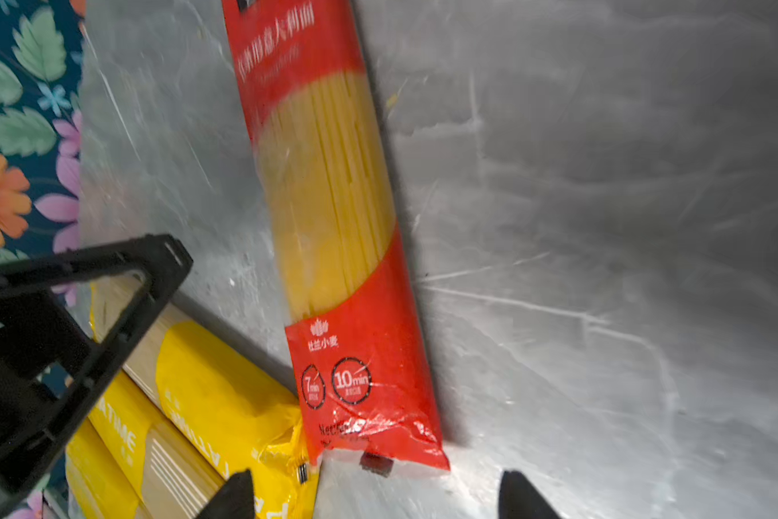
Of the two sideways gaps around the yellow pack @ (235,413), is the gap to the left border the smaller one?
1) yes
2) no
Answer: 1
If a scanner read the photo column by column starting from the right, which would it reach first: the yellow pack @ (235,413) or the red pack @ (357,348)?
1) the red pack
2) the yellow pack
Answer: 1
